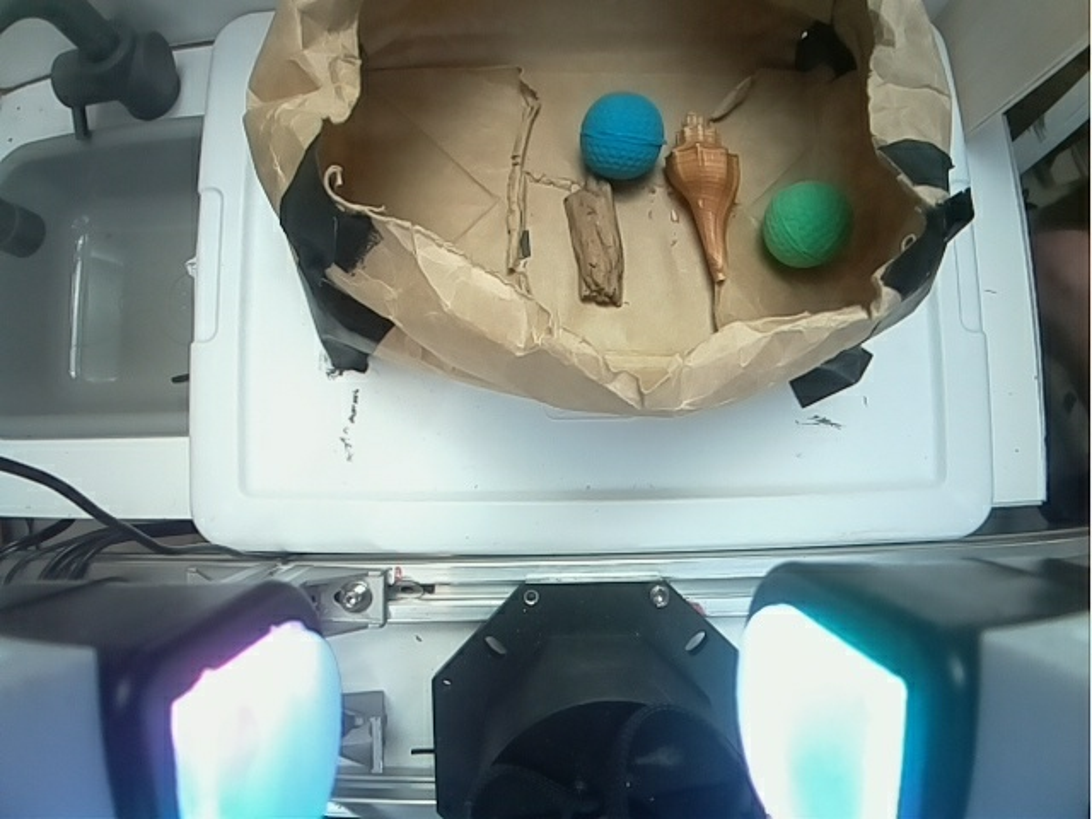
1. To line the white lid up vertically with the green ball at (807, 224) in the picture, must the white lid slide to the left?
no
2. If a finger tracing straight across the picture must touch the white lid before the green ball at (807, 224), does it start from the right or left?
left
